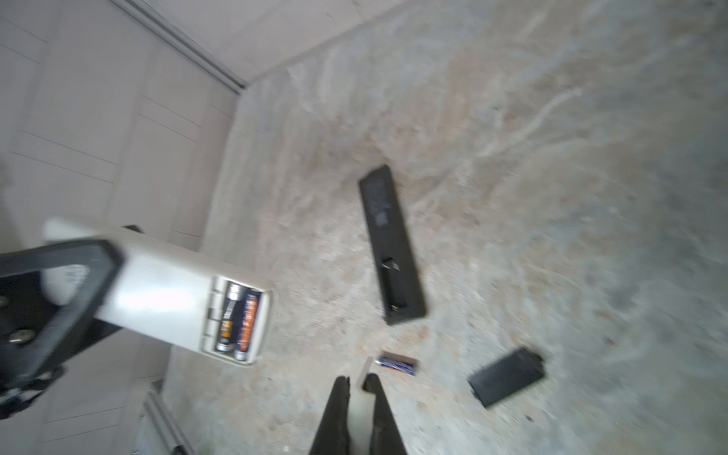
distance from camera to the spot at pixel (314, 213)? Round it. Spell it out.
Thirty-nine centimetres
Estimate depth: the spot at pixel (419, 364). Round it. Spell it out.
Twenty-five centimetres
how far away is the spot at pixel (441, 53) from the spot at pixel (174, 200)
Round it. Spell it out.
Sixty-three centimetres
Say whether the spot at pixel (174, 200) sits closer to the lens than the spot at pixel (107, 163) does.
Nope
